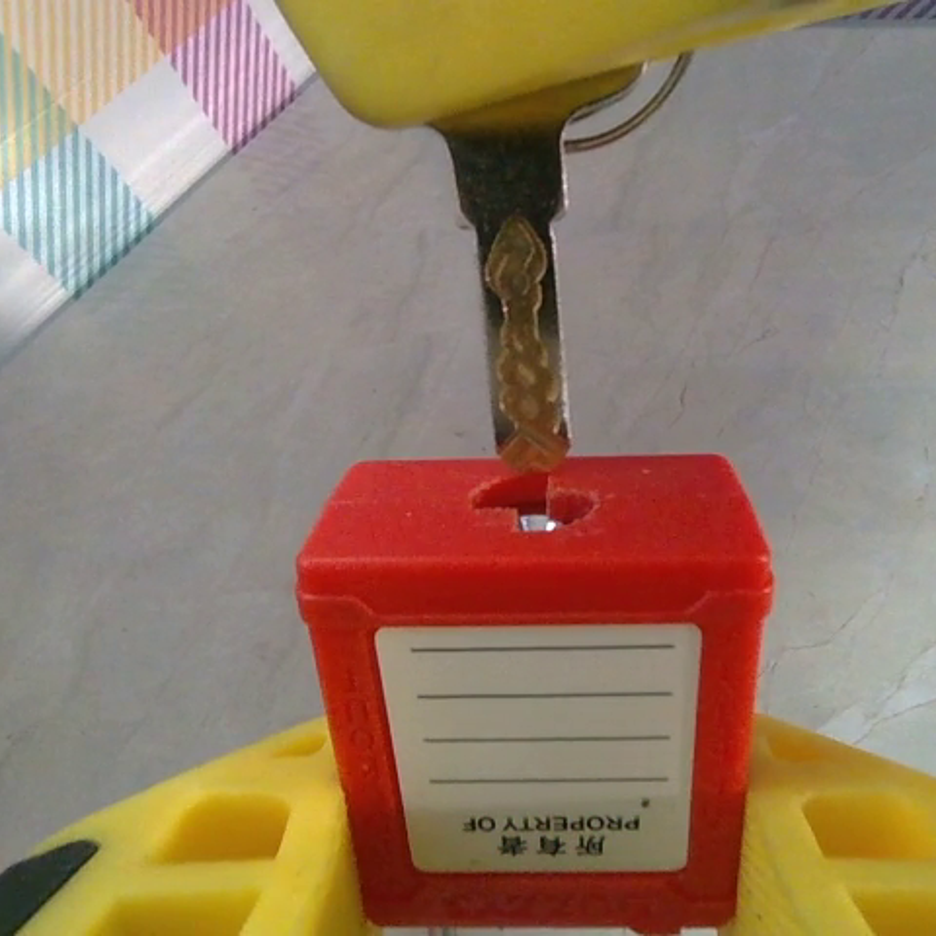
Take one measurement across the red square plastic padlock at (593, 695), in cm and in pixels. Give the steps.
True span ≈ 3.7 cm
Edges: (324, 695), (755, 695)
Span in the image = 755 - 324 = 431 px
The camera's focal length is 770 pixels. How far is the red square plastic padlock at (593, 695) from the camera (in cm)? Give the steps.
Distance = focal length * true span / span in the image = 770 * 3.7 / 431 = 6.6 cm
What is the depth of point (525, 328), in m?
0.068
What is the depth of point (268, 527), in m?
0.368
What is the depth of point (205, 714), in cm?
31.6
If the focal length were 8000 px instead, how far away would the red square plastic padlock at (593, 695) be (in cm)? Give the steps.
Distance = focal length * true span / span in the image = 8000 * 3.7 / 431 = 68.7 cm
